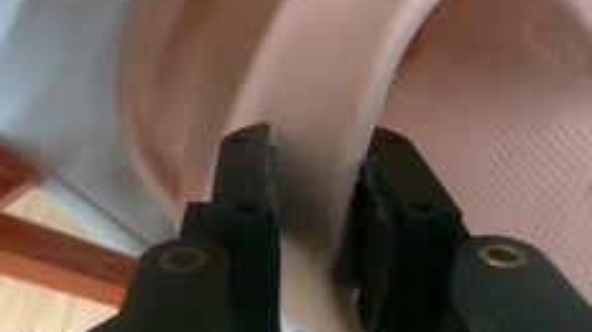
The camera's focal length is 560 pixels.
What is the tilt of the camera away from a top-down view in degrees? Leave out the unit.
22
